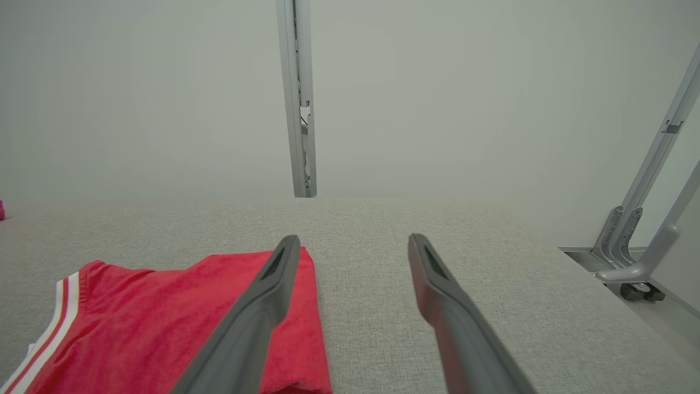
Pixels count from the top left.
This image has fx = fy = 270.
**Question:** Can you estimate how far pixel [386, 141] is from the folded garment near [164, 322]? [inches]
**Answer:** Approximately 26.3 in

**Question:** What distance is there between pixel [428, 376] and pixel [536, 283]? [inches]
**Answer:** Approximately 7.4 in

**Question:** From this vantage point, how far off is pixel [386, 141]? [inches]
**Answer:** Approximately 29.4 in

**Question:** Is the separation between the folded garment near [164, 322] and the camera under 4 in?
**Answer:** Nope

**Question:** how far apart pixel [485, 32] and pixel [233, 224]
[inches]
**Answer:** Approximately 28.0 in

